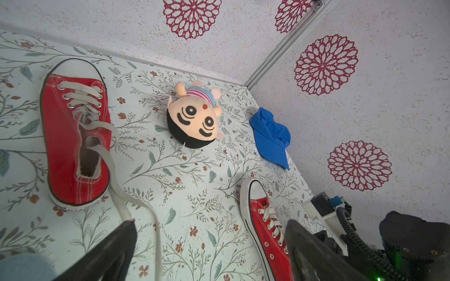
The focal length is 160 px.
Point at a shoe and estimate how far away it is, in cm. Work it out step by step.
Position in the image: (261, 223)
Edge pixels: (251, 237), (281, 225)
Size in pixels = √((281 − 251)² + (237 − 225)²) = 32 px
True size ≈ 7.5 cm
Distance = focal length × true size / size in pixels = 160 × 7.5 / 32 = 37.5 cm
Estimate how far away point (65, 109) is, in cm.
24.4
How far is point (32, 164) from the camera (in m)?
0.210
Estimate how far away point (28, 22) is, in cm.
31.1
